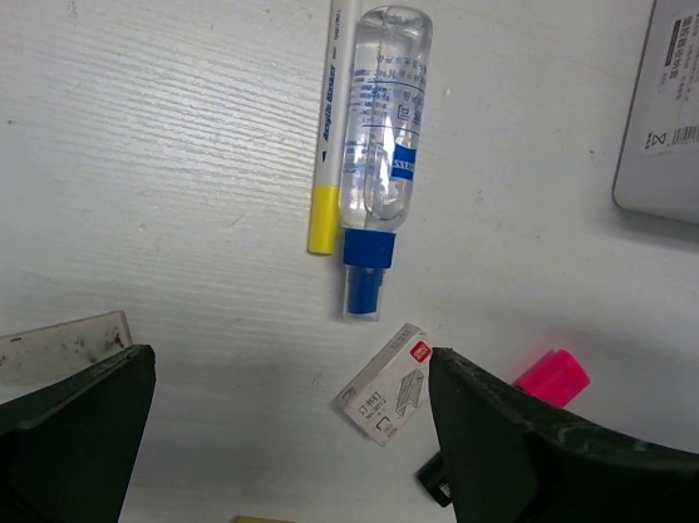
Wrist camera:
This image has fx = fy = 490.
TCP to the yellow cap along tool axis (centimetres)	8.6
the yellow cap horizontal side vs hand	right
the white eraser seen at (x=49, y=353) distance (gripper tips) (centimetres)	11.5
